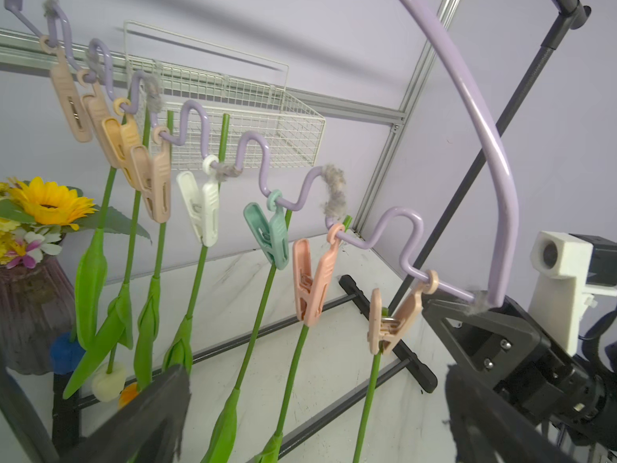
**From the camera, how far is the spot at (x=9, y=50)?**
approximately 32.7 cm

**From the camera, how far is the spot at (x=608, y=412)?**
approximately 20.6 cm

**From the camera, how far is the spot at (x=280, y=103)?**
approximately 54.1 cm

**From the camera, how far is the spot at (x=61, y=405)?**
approximately 37.6 cm

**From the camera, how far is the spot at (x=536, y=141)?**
approximately 56.5 cm

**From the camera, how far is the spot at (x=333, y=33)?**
approximately 54.8 cm

